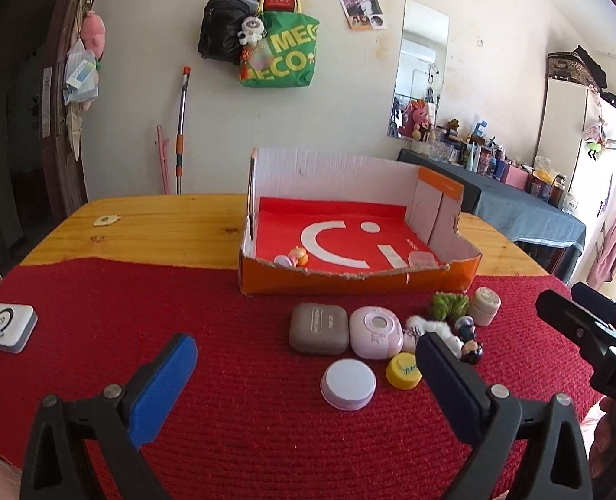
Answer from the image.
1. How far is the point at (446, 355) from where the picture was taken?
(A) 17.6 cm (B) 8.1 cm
B
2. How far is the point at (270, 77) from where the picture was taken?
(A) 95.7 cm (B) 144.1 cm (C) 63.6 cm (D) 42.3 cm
A
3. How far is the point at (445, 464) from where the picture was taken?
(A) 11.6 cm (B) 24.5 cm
A
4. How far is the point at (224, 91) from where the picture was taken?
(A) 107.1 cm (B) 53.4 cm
A
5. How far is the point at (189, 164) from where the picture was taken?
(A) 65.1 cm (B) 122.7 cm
B
